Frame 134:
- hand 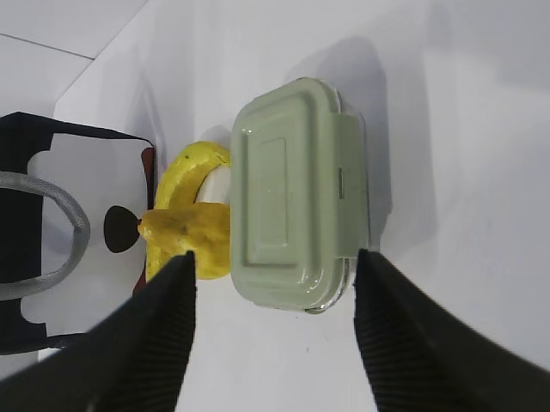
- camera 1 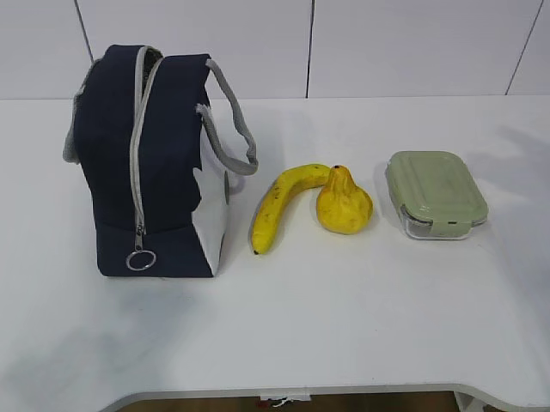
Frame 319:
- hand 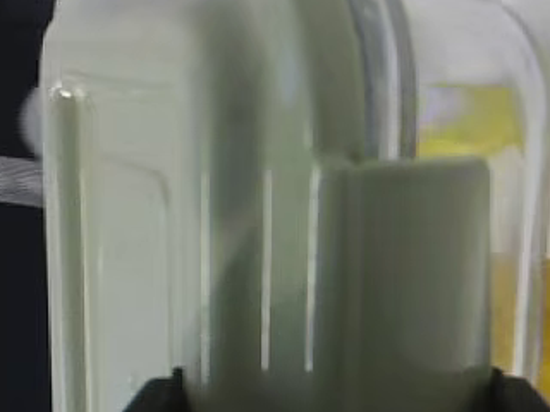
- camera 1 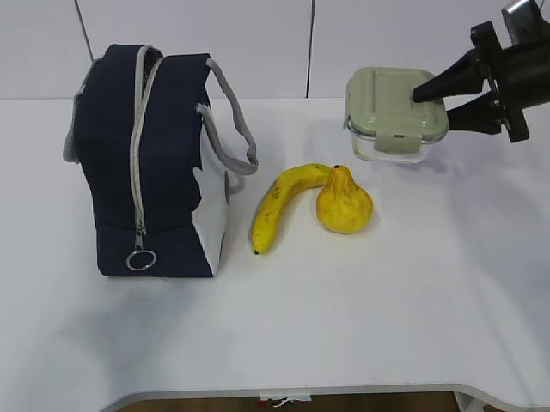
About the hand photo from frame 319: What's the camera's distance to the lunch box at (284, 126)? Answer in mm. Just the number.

95

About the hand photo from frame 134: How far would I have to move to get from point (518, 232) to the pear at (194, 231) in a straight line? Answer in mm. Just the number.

225

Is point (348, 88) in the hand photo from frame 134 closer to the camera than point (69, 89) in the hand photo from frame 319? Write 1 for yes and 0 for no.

0

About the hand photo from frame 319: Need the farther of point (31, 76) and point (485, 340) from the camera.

point (31, 76)

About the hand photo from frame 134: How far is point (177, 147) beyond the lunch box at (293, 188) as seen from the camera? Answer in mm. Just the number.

237

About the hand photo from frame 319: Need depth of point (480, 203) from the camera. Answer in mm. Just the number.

99

